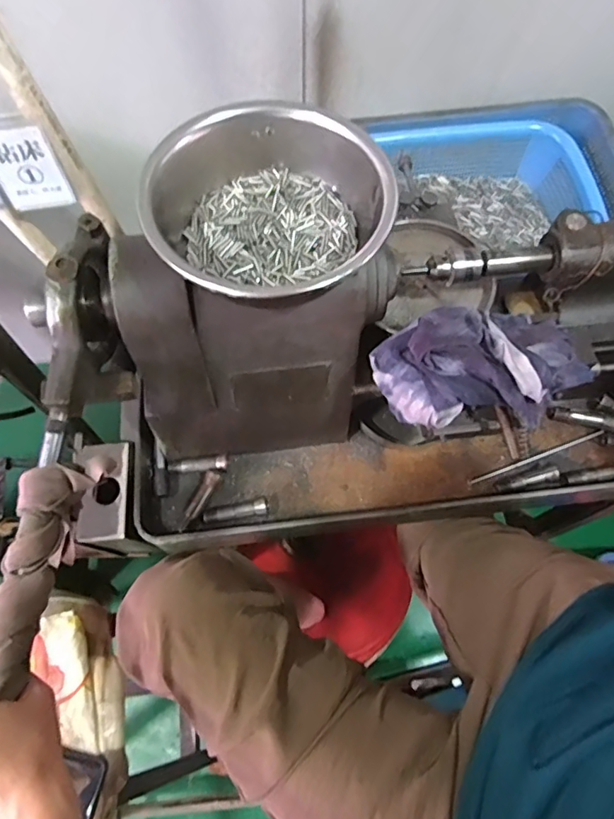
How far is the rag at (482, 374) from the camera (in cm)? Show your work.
Endpoints: (372, 376), (593, 372)
Real size ≈ 19.3 cm
Size in the image = sqrt((593 - 372)^2 + (376 - 372)^2) = 221 px
Focal length ≈ 510 px
Depth = focal length * real size / size in the image = 510 * 19.3 / 221 = 44.5 cm
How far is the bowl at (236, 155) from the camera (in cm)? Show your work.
Endpoints: (137, 204), (398, 203)
Real size ≈ 19.7 cm
Size in the image = sqrt((398 - 137)^2 + (204 - 203)^2) = 261 px
Depth = focal length * real size / size in the image = 510 * 19.7 / 261 = 38.5 cm
